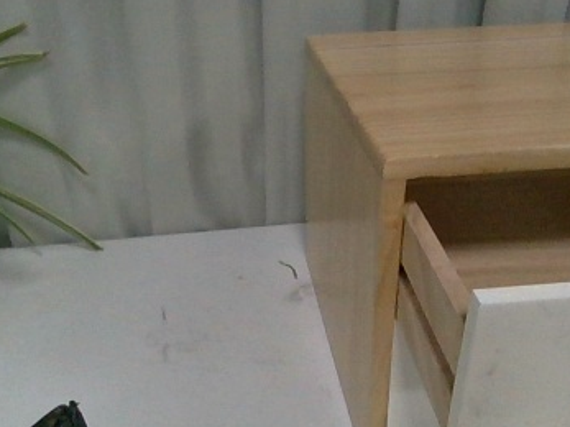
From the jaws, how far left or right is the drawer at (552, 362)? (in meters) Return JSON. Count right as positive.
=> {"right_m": 0.094}
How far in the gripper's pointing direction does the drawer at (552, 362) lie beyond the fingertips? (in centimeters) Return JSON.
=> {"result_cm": 11.0}
